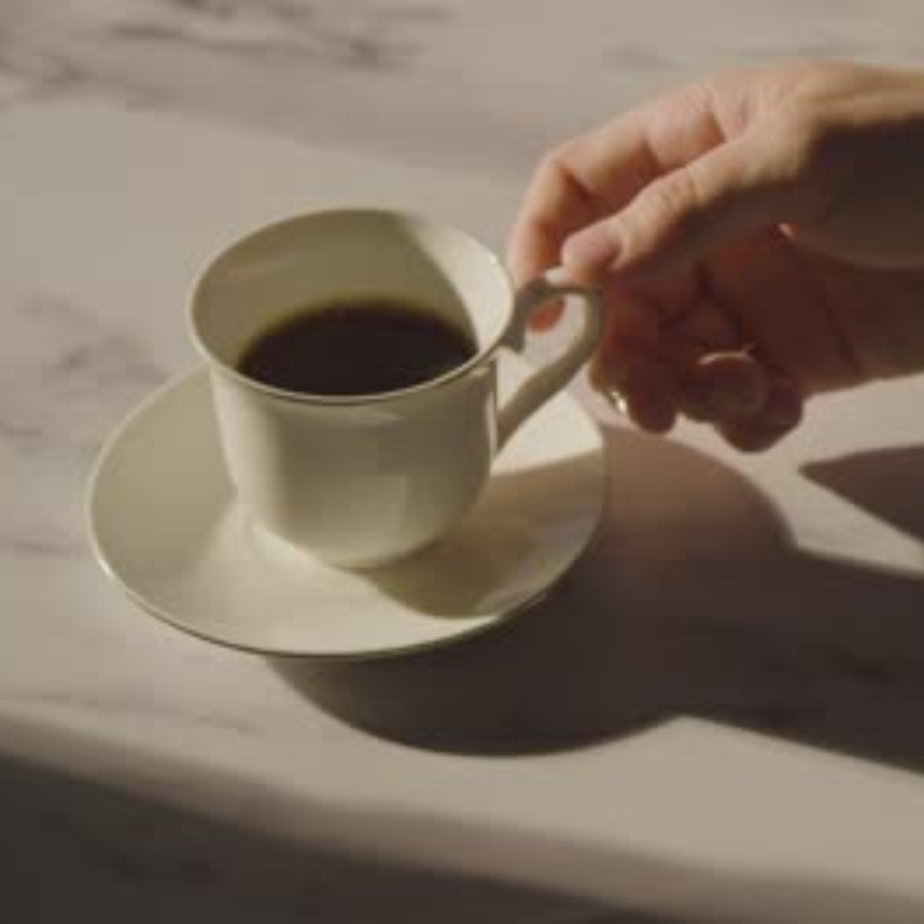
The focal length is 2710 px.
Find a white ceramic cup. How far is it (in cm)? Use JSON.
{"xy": [386, 435], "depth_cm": 71.4}
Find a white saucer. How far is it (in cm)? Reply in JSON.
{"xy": [313, 600], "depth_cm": 73.9}
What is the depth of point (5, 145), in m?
0.92
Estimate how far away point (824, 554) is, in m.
0.78
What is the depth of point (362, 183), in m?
0.90
